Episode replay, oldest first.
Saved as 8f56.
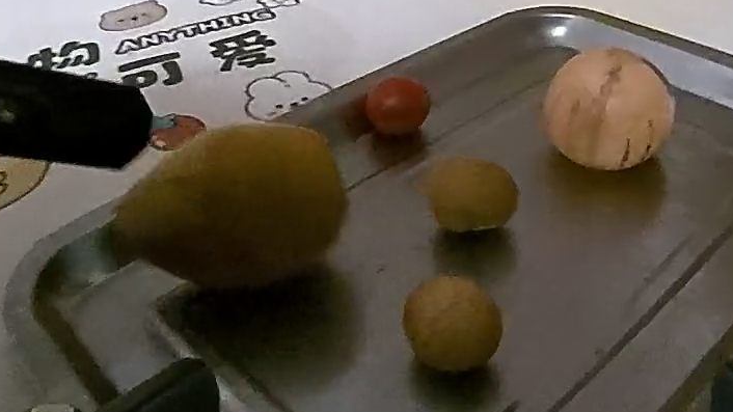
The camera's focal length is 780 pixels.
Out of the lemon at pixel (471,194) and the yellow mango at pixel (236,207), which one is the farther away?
lemon
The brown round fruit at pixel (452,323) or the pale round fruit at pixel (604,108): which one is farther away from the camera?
pale round fruit
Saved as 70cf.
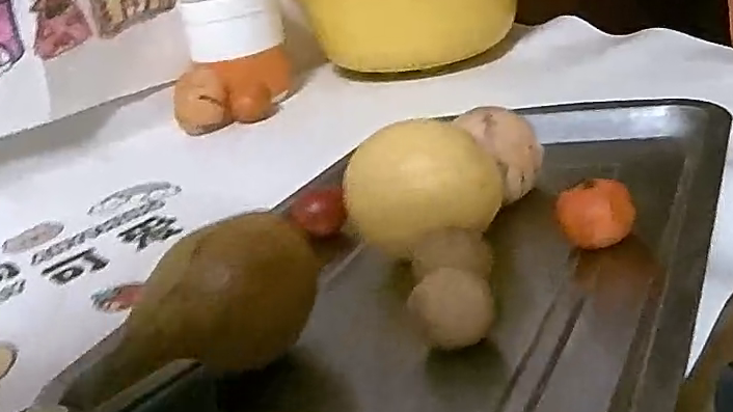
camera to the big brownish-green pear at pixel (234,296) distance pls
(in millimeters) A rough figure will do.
230
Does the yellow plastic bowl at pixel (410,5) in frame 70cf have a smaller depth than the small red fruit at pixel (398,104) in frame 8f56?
no
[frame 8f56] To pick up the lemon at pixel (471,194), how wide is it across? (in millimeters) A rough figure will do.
30
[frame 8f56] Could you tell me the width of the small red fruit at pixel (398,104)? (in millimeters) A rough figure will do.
28
